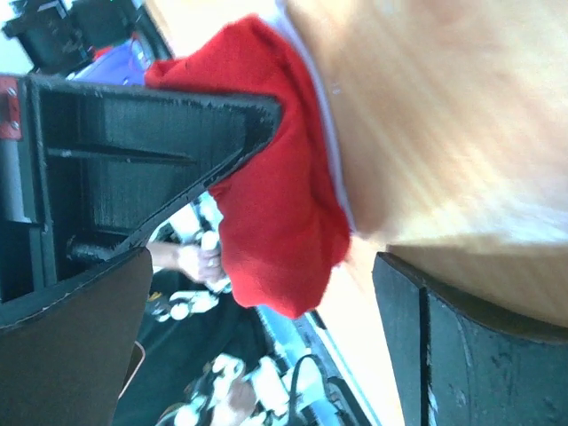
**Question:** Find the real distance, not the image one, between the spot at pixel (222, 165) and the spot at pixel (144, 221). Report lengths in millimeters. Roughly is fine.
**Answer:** about 38 mm

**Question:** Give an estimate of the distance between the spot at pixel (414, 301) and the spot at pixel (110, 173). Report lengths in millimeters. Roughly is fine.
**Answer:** about 114 mm

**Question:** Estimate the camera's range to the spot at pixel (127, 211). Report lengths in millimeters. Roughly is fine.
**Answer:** about 145 mm

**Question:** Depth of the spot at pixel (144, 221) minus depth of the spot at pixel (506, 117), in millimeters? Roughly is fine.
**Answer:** about 70 mm

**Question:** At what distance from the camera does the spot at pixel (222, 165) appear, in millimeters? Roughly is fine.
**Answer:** about 138 mm

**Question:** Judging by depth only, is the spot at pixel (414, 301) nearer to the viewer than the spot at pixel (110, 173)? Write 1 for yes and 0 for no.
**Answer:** 1

